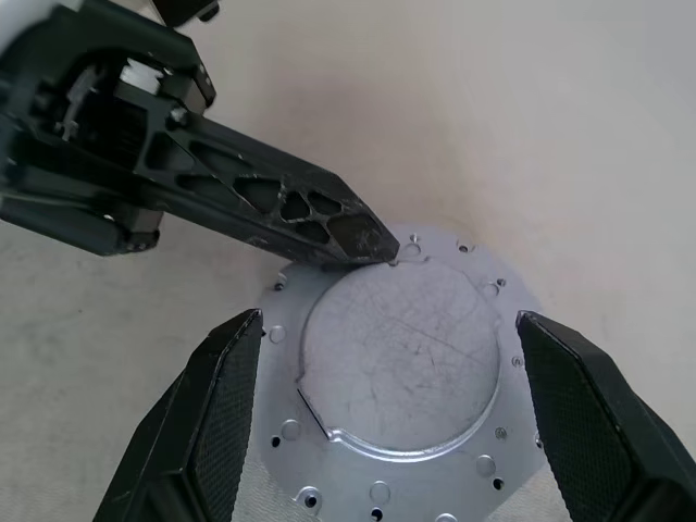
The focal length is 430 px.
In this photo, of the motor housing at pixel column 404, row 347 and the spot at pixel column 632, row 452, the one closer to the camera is the spot at pixel column 632, row 452.
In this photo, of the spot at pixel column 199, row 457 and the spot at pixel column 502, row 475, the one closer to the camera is the spot at pixel column 199, row 457.
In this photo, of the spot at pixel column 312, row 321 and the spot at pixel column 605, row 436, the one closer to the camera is the spot at pixel column 605, row 436.
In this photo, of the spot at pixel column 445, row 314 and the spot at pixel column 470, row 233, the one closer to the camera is the spot at pixel column 445, row 314.
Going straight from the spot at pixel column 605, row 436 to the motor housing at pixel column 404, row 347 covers 1.9 inches.
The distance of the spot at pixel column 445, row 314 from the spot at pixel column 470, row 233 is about 3.1 inches.
